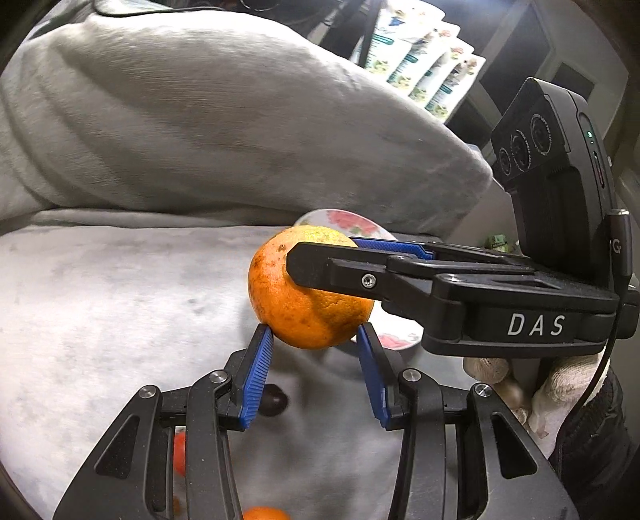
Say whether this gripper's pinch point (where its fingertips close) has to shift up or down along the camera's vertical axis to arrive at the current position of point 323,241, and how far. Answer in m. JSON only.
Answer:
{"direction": "up", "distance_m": 0.047}

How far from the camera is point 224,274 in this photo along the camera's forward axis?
0.209 metres

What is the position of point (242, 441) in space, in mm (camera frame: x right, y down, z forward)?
(-49, 119, 130)

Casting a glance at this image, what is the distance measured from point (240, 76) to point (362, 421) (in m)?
0.282

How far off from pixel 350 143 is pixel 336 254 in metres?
0.170

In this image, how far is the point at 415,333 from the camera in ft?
0.745

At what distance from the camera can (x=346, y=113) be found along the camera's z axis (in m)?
0.187

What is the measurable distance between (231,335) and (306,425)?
0.091 meters

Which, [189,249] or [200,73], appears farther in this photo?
[189,249]

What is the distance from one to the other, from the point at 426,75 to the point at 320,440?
592 mm

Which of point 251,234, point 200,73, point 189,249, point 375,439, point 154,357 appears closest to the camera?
point 200,73

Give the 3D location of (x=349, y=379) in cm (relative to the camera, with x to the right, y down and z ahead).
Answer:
(2.9, 9.9, 19.6)

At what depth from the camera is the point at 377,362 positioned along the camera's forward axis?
0.087 metres

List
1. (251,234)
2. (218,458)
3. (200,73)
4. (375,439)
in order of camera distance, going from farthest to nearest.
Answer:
1. (251,234)
2. (375,439)
3. (200,73)
4. (218,458)

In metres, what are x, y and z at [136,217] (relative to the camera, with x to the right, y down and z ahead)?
(-0.175, -0.047, 0.191)

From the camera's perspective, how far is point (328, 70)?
0.153 metres

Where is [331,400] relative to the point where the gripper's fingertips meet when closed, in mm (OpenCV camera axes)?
(13, 74, 47)

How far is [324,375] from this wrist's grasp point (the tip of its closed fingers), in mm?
82

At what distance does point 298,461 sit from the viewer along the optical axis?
0.134 metres

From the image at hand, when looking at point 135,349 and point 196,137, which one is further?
point 196,137

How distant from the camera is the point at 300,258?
10.3cm

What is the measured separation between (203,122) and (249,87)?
4.3cm

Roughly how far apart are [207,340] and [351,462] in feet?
0.483

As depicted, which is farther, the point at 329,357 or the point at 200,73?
the point at 329,357

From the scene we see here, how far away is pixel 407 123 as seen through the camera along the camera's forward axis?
223mm

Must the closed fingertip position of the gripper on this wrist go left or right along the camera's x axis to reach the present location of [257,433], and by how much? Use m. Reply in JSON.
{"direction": "left", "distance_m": 0.040}

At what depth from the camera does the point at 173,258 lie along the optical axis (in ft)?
0.633
